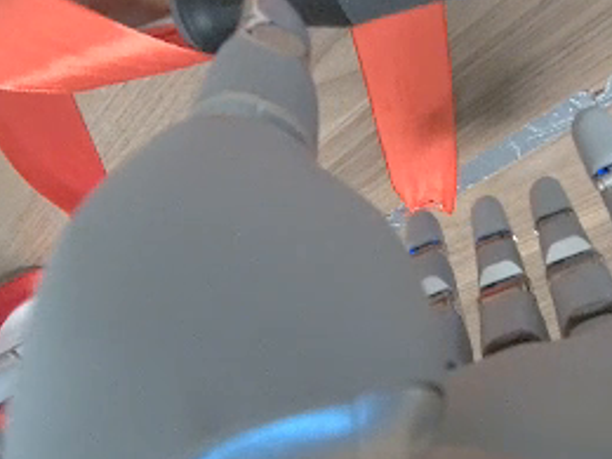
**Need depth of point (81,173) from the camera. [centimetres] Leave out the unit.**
29.7

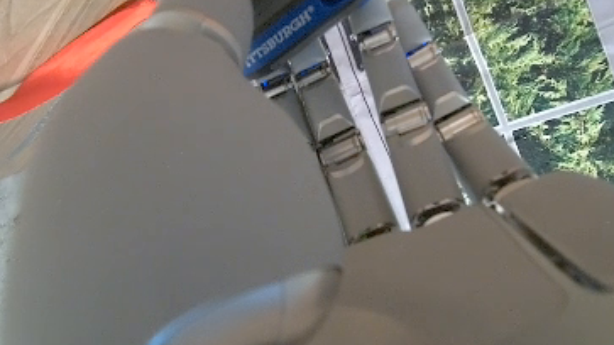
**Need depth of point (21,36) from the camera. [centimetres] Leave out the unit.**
30.2

